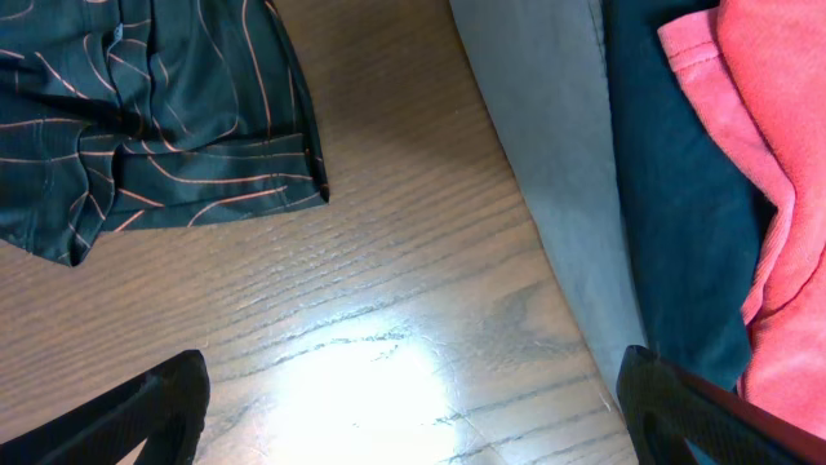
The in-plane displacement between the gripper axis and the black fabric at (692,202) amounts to 11 centimetres right and 1 centimetre up.
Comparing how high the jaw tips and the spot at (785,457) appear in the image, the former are higher.
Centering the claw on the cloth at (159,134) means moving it 12 centimetres left and 3 centimetres up.
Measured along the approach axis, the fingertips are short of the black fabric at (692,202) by 8 centimetres.
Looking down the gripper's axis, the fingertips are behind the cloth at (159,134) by 13 centimetres.
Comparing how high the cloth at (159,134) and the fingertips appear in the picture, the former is higher.
